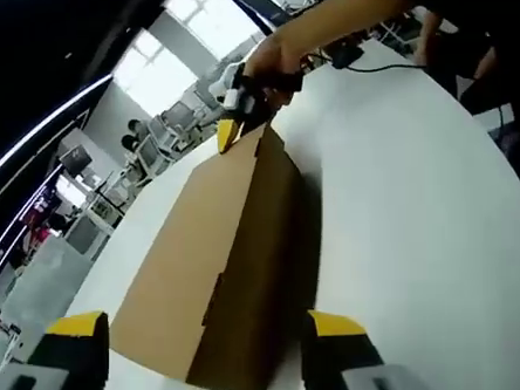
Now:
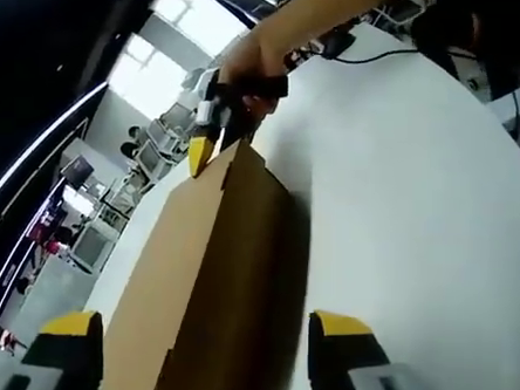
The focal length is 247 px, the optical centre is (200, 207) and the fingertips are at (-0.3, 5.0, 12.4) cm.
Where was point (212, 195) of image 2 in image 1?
[242, 166]
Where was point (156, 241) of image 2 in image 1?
[181, 211]
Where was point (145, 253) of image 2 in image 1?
[169, 222]
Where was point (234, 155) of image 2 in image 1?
[262, 133]
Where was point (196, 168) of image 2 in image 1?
[223, 145]
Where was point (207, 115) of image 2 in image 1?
[235, 101]
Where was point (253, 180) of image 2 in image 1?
[275, 159]
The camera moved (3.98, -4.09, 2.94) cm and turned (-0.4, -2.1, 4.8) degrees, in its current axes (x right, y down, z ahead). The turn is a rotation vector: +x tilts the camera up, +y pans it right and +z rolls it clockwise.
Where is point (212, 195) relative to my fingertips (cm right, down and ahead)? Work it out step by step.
Match in image 1: (242, 166)
Lens distortion: small
Corrected for the turn = (242, 166) rotated by (0.4, 2.1, -4.8) degrees = (248, 160)
Disparity in x = 248 - 212 = 36 px
Pixels from centre = 248 - 200 = 48 px
Depth = (focal length * move right - pixels from centre * move ahead) / disparity = (247 * 3.98 - 48 * 2.94) / 36 = (983.06 - 141.12) / 36 = 841.94 / 36 = 23.4 cm
Right of the camera = (x - centre x) * depth / focal length = (212 - 200) * 23.4 / 247 = 1.1 cm
Down from the camera = (y - centre y) * depth / focal length = (195 - 207) * 23.4 / 247 = -1.1 cm
Offset = (right, down, depth) - fingertips = (1.1, -1.1, 23.4) - (-0.3, 5.0, 12.4) = (1.4, -6.1, 11.0) cm
If I closed now, would that point be between the fingertips? no
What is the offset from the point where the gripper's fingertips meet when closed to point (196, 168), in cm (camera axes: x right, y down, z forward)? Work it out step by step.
Match in image 1: (223, 145)
Lens distortion: small
Corrected for the turn = (223, 145) rotated by (0.4, 2.1, -4.8) degrees = (227, 141)
Disparity in x = 227 - 196 = 31 px
Pixels from centre = 227 - 200 = 27 px
Depth = (focal length * move right - pixels from centre * move ahead) / disparity = (247 * 3.98 - 27 * 2.94) / 31 = (983.06 - 79.38) / 31 = 903.68 / 31 = 29.2 cm
Right of the camera = (x - centre x) * depth / focal length = (196 - 200) * 29.2 / 247 = -0.5 cm
Down from the camera = (y - centre y) * depth / focal length = (168 - 207) * 29.2 / 247 = -4.6 cm
Offset = (right, down, depth) - fingertips = (-0.5, -4.6, 29.2) - (-0.3, 5.0, 12.4) = (-0.2, -9.6, 16.8) cm
If I closed now, would that point be between the fingertips? no
